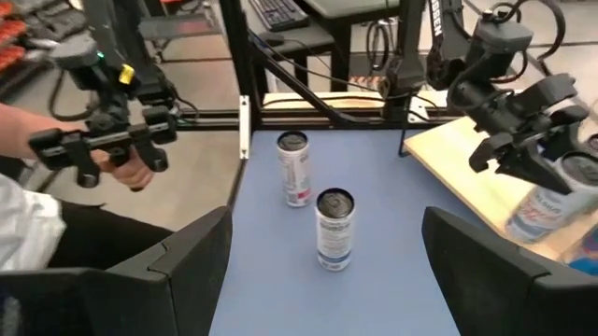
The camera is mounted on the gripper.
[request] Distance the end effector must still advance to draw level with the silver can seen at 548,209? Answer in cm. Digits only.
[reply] 26.8
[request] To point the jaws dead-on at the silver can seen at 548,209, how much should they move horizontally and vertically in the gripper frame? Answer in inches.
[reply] right by 12.7, then down by 5.5
